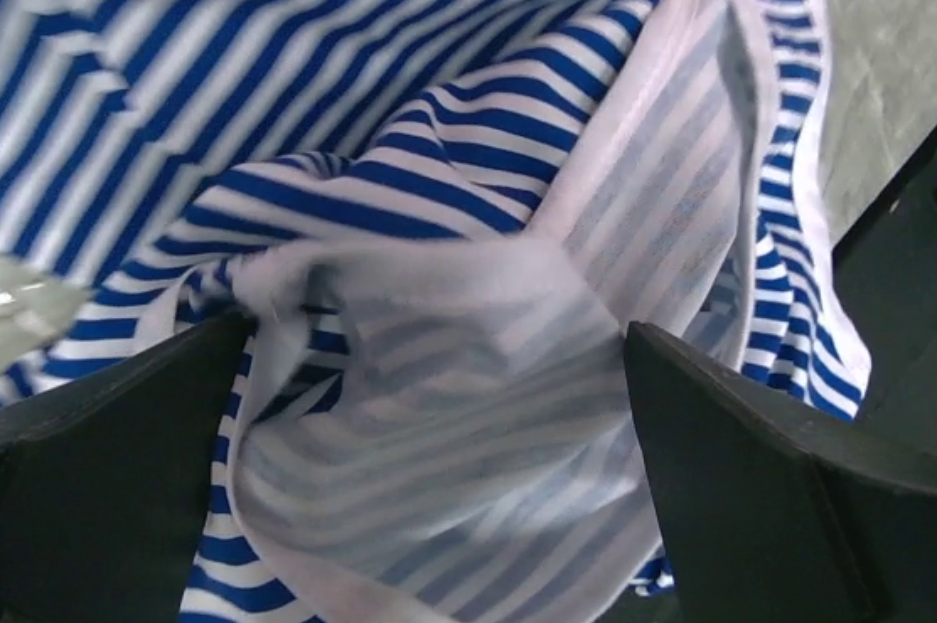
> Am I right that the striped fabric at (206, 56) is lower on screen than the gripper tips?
no
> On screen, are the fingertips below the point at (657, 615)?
no
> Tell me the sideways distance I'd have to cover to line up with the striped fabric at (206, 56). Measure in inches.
1.8 in to the left
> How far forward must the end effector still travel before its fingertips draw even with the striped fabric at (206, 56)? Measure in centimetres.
around 3.5 cm
